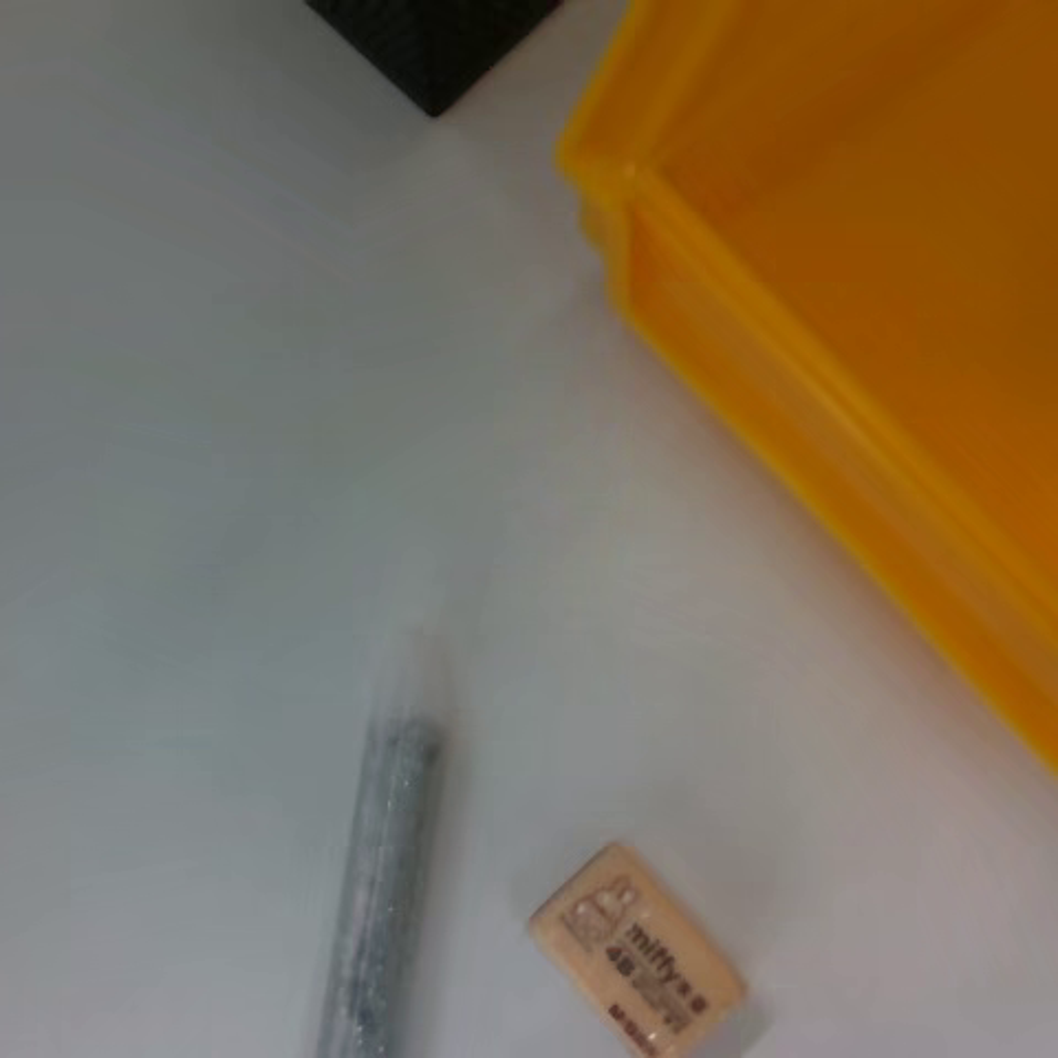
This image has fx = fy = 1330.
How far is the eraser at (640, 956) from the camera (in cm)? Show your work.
True span ≈ 2.2 cm
Edge pixels: (591, 1000), (690, 913)
Apparent span = √((690 − 591)² + (1000 − 913)²) = 132 px
Distance from the camera = focal length × true span ÷ apparent span = 1330 × 2.2 ÷ 132 = 22.2 cm
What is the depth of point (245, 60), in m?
0.280
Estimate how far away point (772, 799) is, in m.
0.236
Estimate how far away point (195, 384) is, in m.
0.267
